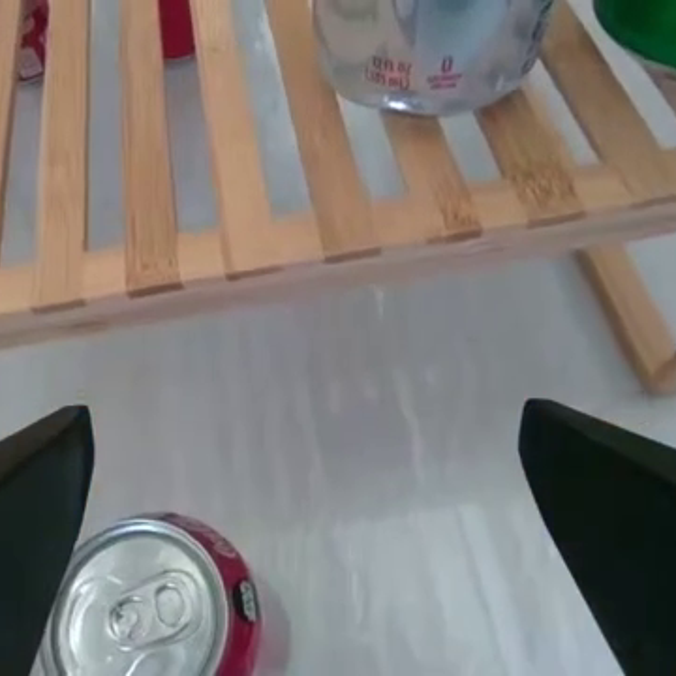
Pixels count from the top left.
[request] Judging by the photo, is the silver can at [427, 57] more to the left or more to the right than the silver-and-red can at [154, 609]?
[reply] right
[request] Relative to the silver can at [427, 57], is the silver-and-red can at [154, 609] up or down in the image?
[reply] down
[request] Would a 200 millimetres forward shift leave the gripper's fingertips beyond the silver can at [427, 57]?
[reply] Yes
